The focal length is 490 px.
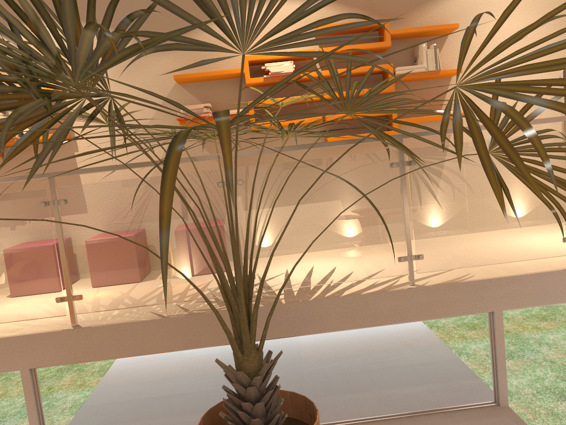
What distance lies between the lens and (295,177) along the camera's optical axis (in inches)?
111

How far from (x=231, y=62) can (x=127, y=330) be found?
2.38 metres

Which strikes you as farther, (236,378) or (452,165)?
(452,165)

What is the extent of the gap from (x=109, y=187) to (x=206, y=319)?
93 centimetres

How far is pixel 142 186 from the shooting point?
277 cm

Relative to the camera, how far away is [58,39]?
1.70 m

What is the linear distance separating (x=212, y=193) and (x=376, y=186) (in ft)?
3.10

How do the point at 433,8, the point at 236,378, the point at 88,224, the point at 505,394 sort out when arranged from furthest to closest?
the point at 433,8 > the point at 505,394 > the point at 88,224 > the point at 236,378

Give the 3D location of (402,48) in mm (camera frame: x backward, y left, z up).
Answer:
(-4174, -1014, 1395)

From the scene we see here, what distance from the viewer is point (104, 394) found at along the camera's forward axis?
114 inches

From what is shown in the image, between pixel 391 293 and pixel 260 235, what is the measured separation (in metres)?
0.84

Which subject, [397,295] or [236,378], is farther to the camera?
[397,295]

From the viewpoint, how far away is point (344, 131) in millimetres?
4220

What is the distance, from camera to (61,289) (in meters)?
2.81

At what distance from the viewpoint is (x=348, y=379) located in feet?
9.68

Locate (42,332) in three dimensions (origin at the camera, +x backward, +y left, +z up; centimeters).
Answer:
(-280, 137, -69)

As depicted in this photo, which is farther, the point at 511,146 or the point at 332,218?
the point at 332,218

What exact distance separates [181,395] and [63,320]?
86 centimetres

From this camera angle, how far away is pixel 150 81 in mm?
4103

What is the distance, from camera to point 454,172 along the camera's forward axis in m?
2.85

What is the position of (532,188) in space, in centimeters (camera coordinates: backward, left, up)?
(-202, -103, 10)

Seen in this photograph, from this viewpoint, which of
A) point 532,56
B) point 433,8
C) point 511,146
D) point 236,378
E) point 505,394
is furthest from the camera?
point 433,8

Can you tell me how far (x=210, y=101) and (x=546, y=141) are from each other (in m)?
2.55
